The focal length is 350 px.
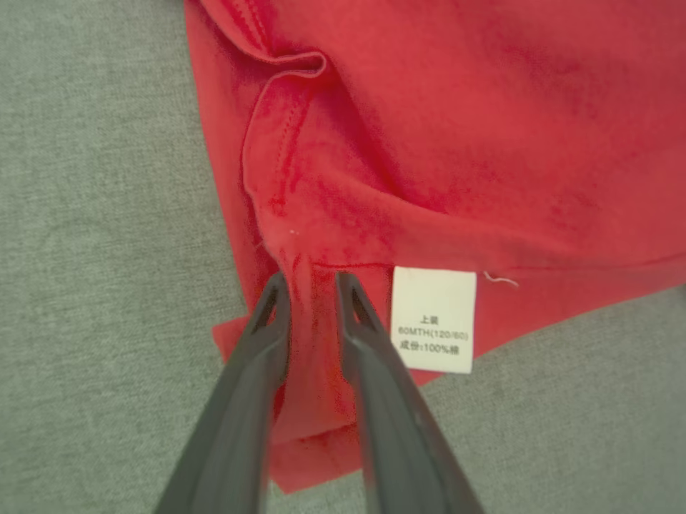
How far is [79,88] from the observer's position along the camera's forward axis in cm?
11.3

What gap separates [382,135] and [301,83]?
0.035m

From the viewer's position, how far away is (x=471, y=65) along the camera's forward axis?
0.131 metres

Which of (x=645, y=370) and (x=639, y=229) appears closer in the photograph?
(x=639, y=229)

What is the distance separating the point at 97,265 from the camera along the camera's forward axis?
0.106 meters

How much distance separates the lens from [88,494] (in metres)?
0.097

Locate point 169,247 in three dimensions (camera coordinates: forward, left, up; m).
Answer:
(0.113, 0.060, 0.003)

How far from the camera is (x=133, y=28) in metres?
0.124

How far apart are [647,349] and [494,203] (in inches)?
5.00

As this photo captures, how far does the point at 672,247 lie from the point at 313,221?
130 millimetres

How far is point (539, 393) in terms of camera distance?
0.156 m

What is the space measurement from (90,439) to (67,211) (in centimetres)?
7.6

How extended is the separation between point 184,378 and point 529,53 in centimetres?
16.6

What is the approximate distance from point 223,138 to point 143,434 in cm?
10.6

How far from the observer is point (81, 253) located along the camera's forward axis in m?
0.105

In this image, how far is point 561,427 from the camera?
0.160 m

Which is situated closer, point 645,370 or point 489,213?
point 489,213

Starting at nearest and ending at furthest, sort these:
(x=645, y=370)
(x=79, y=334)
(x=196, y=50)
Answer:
(x=79, y=334), (x=196, y=50), (x=645, y=370)

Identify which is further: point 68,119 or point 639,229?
point 639,229

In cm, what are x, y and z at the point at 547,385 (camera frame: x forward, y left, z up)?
(15.8, -9.0, -5.7)

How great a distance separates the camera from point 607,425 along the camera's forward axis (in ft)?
0.554

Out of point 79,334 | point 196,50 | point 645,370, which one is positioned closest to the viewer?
point 79,334

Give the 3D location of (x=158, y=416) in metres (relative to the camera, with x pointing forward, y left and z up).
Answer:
(0.106, 0.061, -0.053)
